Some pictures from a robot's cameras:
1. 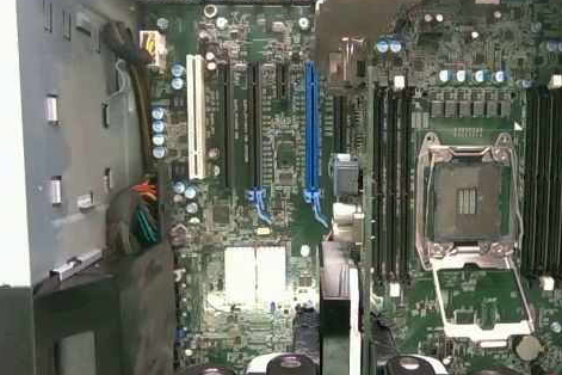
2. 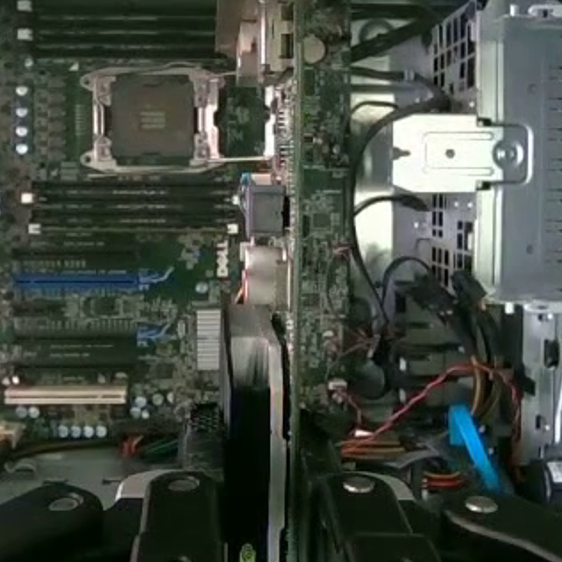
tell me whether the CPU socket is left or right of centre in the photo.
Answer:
Left.
